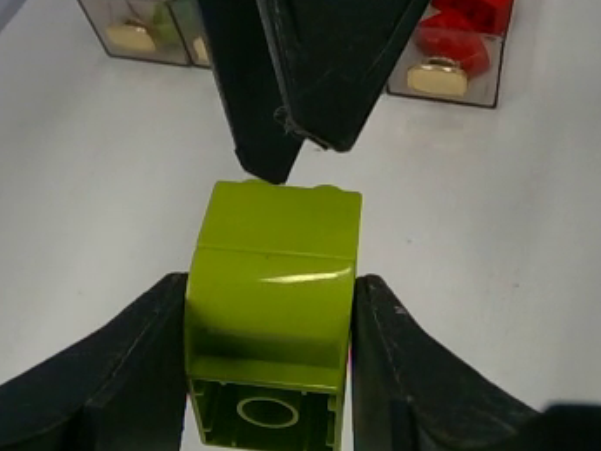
Q1. Say the depth of the surface at (168,42). Tell me briefly.
A1. Looks like 0.52m.

Q2. How far into the scene is the surface at (411,357), counting from the camera? Tell me briefly.
A2. Around 0.10m.

Q3. does the surface at (215,319) sit closer to the lens than the surface at (105,40) does
Yes or no?
A3. yes

Q4. Estimate the distance from the camera to the surface at (37,321). Answer in a sentence.
A4. It's roughly 0.43m from the lens.

Q5. How far is it from the surface at (37,321) over to the surface at (516,333)? Tell me briefly.
A5. Best guess: 0.29m.

Q6. Depth-wise, which is further back, the surface at (516,333) or the surface at (418,399)? Answer in a sentence.
A6. The farther one is the surface at (516,333).

Q7. How far is the surface at (418,399) located from the surface at (105,40)? Answer in a sentence.
A7. I'd say 0.52m.

